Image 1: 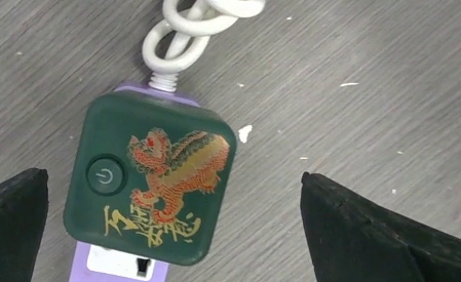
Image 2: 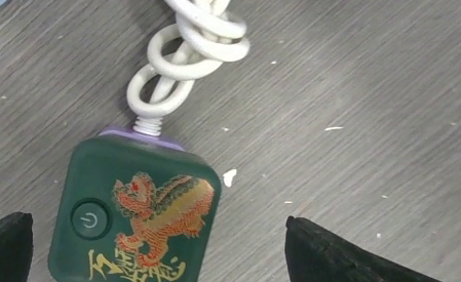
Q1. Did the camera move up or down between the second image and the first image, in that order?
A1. down

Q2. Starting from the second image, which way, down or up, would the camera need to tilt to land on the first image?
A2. down

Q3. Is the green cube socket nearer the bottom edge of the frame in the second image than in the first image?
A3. yes

